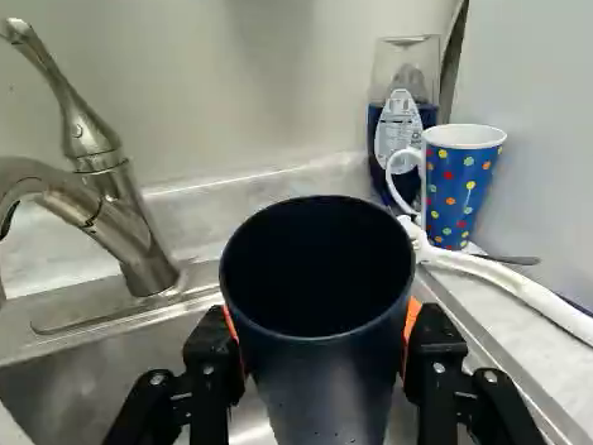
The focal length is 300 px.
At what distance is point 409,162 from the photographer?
377 millimetres

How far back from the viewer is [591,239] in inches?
9.89

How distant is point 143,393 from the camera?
11.5 cm

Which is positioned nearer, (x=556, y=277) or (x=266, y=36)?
(x=556, y=277)

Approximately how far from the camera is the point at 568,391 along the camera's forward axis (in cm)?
21.4

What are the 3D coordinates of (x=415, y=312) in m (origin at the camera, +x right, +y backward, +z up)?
(0.056, -0.135, -0.042)

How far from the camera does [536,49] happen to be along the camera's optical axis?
0.905 feet

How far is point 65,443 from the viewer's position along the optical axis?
1.168 feet

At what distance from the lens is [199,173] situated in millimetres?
434

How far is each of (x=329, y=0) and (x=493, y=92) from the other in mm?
221

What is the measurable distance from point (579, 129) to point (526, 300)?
16.6 cm

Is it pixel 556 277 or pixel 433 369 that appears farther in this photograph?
pixel 556 277

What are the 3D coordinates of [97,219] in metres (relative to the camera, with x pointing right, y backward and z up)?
(-0.155, -0.251, 0.002)

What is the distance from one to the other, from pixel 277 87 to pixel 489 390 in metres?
0.392

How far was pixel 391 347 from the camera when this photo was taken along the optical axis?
4.07 inches

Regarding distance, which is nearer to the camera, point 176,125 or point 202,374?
point 202,374

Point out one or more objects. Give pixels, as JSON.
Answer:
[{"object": "stream", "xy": [4, 424]}]

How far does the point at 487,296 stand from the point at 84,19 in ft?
1.666
